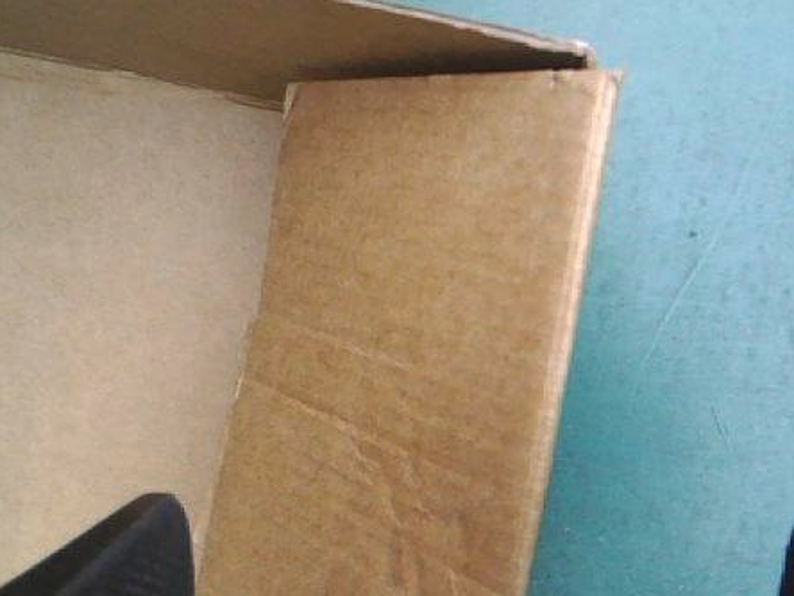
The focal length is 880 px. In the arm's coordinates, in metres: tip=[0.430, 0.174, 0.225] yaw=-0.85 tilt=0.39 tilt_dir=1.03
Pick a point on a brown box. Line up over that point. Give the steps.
Brown box: at (70, 299)
Spot straight below the gripper: (539, 442)
Gap right in the picture ≈ -0.143 m
Gap up in the picture ≈ 0.040 m
Picture right, in the arm's axes = (cos(yaw), sin(yaw)) = (cos(-0.85), sin(-0.85)) = (0.660, -0.751)
Picture up, in the arm's axes = (-sin(yaw), cos(yaw)) = (0.751, 0.660)
Move = gap right × picture right + gap up × picture up = -0.143 × (0.660, -0.751) + 0.040 × (0.751, 0.660) = (-0.064, 0.134) m
New position = tip + move = (0.430, 0.174) + (-0.064, 0.134) = (0.366, 0.308) m
Distance to move = √((-0.064)² + 0.134²) = 0.148 m
Lined up to begin with (within 0.02 m)? 0.148 ≥ 0.02, so no
